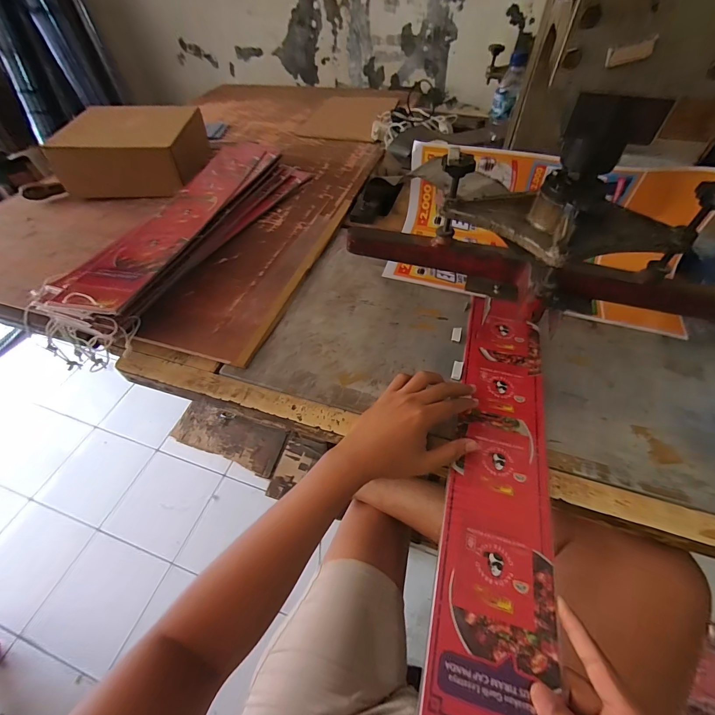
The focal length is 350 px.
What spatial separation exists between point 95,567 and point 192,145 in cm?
134.6

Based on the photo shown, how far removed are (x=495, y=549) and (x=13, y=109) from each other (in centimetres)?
273.7

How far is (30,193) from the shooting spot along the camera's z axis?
80.3 centimetres

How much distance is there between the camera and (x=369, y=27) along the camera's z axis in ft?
4.72

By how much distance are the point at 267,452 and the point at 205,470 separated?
245mm

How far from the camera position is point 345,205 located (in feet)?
2.49

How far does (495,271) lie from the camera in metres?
0.45

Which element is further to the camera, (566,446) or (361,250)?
(361,250)

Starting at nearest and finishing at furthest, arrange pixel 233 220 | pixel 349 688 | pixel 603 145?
pixel 603 145 < pixel 349 688 < pixel 233 220

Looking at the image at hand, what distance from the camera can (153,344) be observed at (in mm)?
523

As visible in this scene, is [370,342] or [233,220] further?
[233,220]

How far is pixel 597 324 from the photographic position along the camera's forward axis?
55.6cm

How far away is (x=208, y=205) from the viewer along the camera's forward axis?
26.04 inches

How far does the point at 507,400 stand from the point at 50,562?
4.988ft

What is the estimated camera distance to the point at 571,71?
0.27 meters

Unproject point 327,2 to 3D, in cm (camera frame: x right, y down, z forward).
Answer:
(-12.4, -146.3, 143.9)

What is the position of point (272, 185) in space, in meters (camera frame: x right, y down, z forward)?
(-0.191, -0.387, 0.784)

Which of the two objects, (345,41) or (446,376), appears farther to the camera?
(345,41)

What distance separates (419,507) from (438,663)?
32.1 centimetres

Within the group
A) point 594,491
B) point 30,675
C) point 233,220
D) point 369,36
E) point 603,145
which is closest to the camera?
point 603,145

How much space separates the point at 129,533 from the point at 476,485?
1325 mm

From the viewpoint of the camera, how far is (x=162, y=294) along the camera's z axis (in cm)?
56.1

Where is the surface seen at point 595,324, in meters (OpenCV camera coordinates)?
(0.381, -0.054, 0.559)
